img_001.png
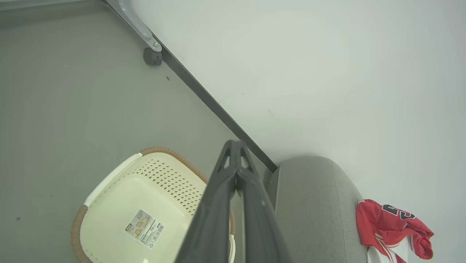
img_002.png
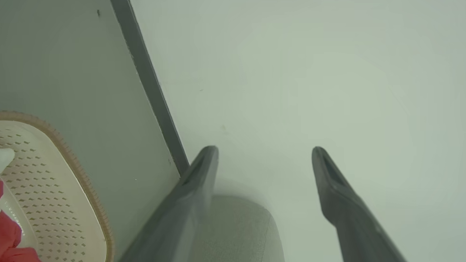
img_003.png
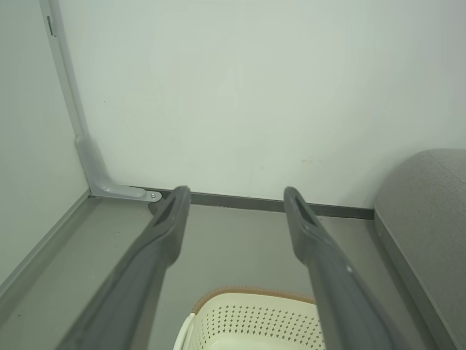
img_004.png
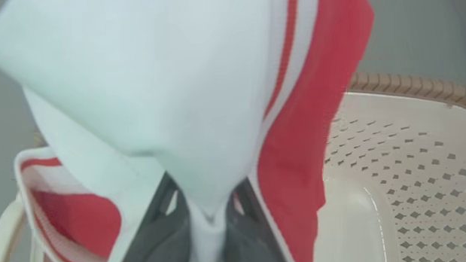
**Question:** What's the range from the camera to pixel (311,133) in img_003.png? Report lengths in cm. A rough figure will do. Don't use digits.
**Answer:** Sixty-seven centimetres.

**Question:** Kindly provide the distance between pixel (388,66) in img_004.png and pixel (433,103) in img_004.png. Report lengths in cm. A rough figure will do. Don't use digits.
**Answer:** Seventeen centimetres.

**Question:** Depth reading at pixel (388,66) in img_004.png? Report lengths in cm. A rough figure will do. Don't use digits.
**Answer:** Forty-two centimetres.

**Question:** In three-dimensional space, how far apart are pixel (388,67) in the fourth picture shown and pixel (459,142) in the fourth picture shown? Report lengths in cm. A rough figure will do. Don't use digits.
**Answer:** Seventeen centimetres.

